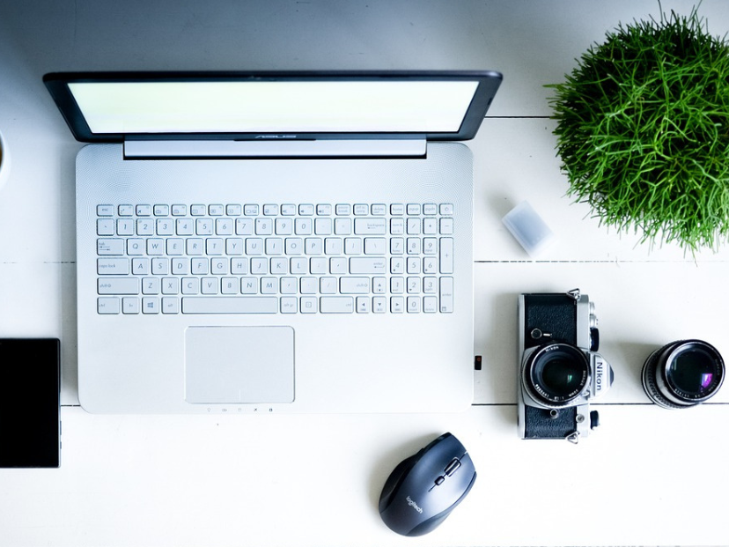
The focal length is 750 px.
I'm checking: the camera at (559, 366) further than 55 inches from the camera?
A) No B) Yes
A
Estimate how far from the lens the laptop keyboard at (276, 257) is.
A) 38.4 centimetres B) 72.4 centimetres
B
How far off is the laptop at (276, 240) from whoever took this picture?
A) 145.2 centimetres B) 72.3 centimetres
B
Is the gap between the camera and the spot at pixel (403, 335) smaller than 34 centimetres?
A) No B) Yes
A
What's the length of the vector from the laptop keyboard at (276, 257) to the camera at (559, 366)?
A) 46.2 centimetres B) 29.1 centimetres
B
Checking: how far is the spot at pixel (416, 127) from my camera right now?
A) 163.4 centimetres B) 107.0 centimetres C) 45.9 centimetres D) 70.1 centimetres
D
